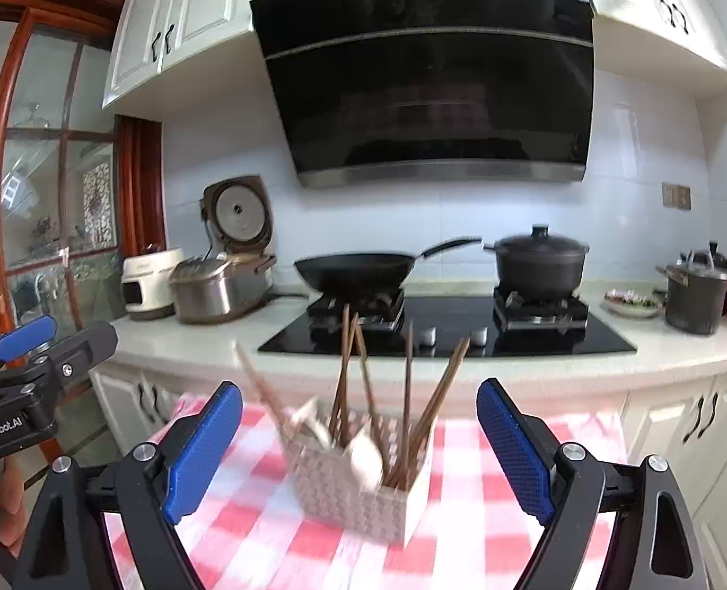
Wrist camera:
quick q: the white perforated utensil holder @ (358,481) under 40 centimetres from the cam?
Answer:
yes
